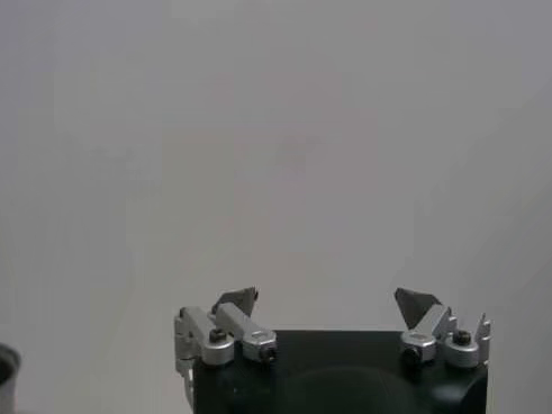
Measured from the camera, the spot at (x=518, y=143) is 48.1 centimetres away.
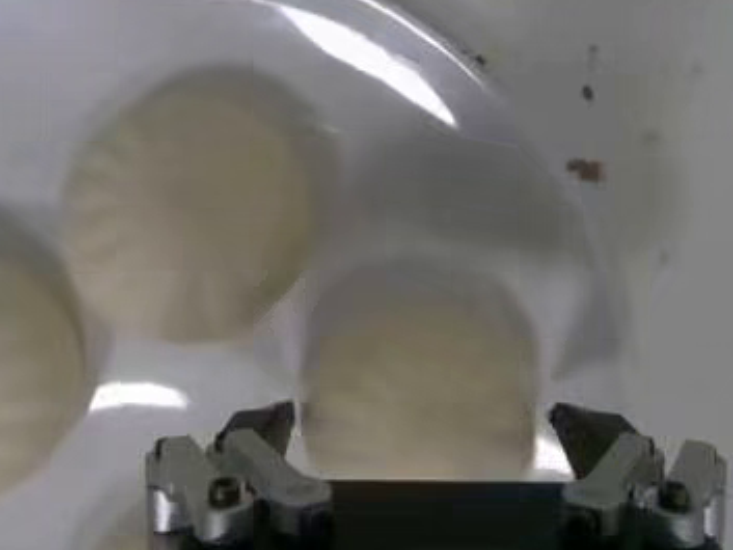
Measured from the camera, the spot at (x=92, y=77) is 22.9 centimetres away.
